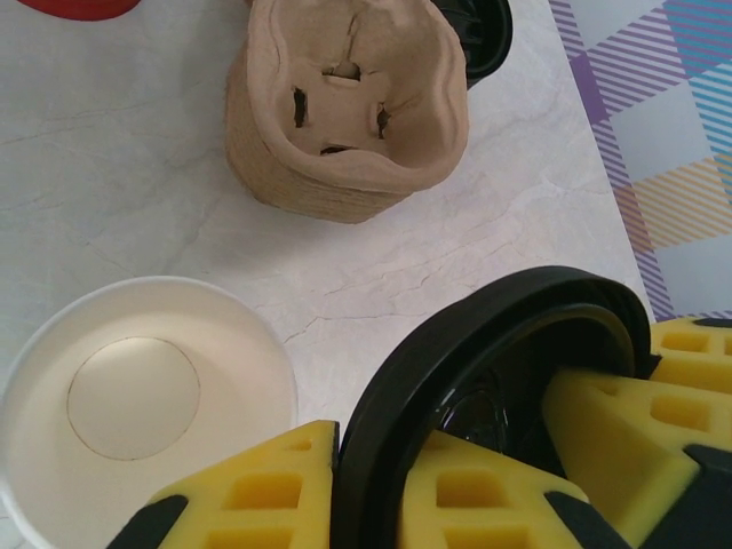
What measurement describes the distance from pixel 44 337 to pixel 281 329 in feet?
0.516

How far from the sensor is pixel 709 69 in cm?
47.2

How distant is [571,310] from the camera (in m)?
0.081

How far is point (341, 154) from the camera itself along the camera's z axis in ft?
0.660

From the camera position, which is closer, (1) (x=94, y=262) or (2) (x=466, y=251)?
(1) (x=94, y=262)

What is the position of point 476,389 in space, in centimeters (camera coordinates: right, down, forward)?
(2.8, 2.7, 10.7)

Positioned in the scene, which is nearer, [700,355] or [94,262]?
[700,355]

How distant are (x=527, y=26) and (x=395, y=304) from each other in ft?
1.177

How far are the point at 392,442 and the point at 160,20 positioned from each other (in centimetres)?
30.0

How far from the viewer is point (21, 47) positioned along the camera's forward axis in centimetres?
23.1

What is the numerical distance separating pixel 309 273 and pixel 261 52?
5.50 inches

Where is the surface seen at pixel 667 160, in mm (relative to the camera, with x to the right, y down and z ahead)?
(363, -136, 524)

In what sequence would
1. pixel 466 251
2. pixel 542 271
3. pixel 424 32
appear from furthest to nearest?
pixel 466 251
pixel 424 32
pixel 542 271

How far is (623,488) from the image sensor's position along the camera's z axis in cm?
9.1

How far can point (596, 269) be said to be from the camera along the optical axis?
464 mm

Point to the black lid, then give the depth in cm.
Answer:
(503, 332), 7.3 cm

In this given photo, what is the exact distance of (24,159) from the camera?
0.223 metres

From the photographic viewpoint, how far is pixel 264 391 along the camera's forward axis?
0.572ft
